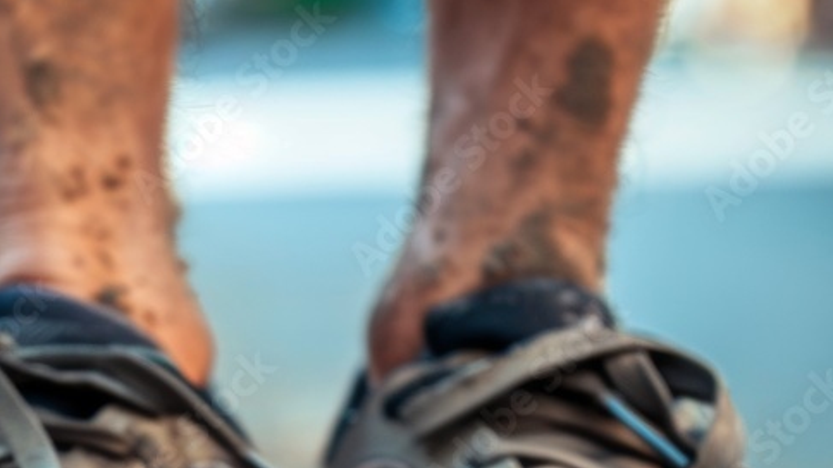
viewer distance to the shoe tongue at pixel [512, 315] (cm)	81
